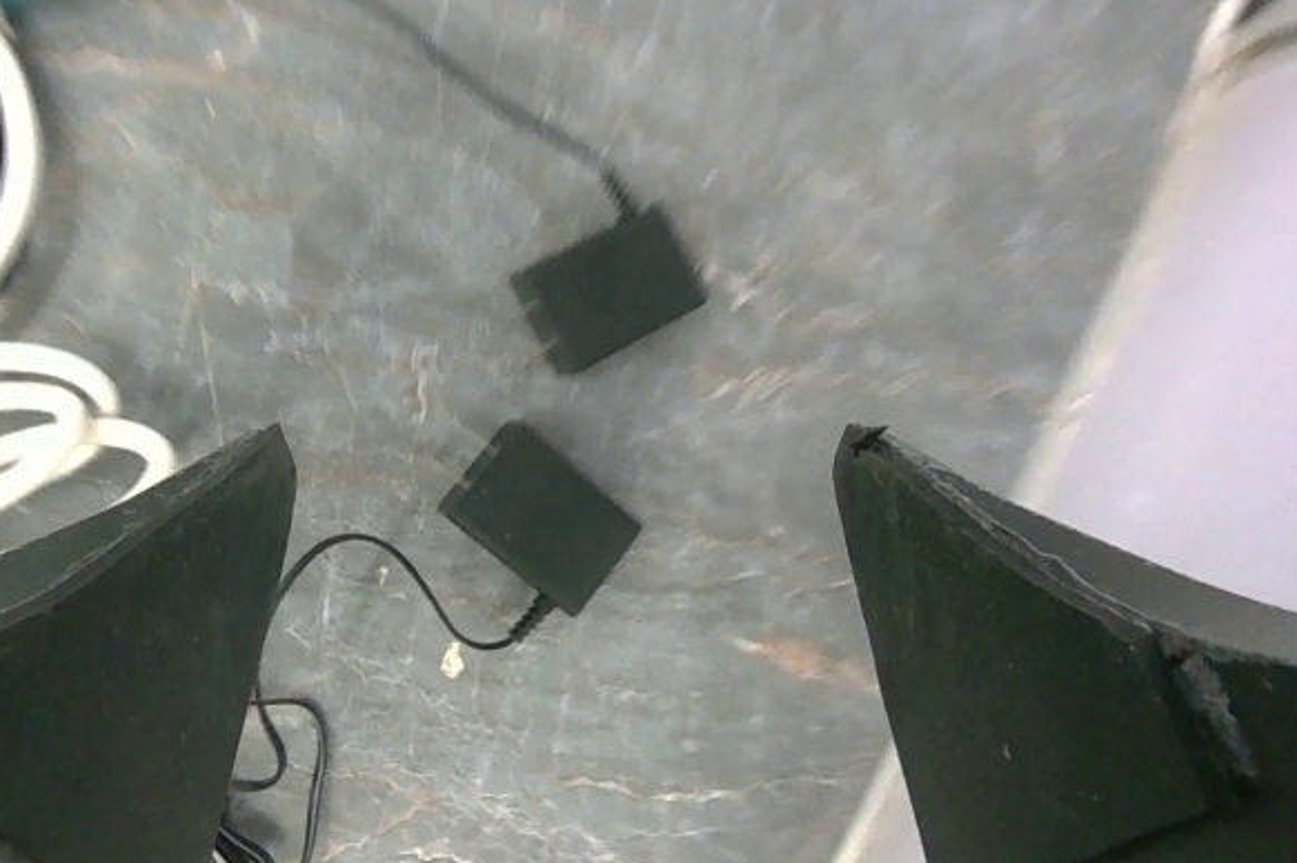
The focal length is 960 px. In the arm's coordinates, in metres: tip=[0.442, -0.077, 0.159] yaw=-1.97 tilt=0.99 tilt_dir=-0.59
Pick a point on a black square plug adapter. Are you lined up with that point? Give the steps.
Black square plug adapter: at (521, 503)
Spot straight below the gripper: (433, 430)
Error right in the image: about 0.023 m
Error up in the image: about -0.021 m
Image right, in the arm's axes = (cos(yaw), sin(yaw)) = (cos(-1.97), sin(-1.97)) = (-0.389, -0.921)
Image up, in the arm's axes = (-sin(yaw), cos(yaw)) = (0.921, -0.389)
Move = error right * image right + error up * image up = 0.023 * (-0.389, -0.921) + (-0.021) * (0.921, -0.389) = (-0.028, -0.013) m
Goal = tip + move = (0.442, -0.077) + (-0.028, -0.013) = (0.414, -0.090) m
Distance to move = sqrt((-0.028)^2 + (-0.013)^2) = 0.031 m
Lined up (within 0.02 m)? 0.031 >= 0.02, so no
